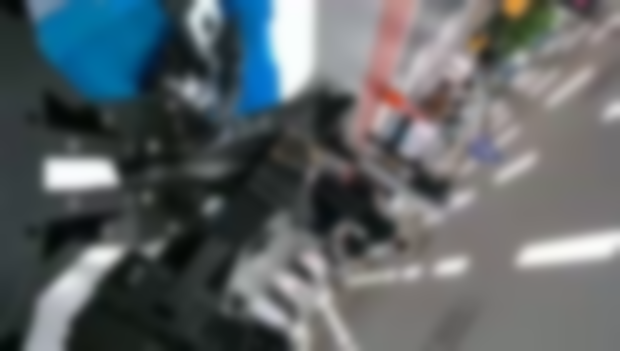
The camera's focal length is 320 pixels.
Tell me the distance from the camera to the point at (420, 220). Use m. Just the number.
7.43
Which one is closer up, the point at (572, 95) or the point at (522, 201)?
point at (522, 201)
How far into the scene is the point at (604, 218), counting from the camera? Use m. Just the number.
2.95
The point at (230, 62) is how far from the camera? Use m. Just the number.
0.39
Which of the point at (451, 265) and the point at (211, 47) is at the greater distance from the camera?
point at (451, 265)
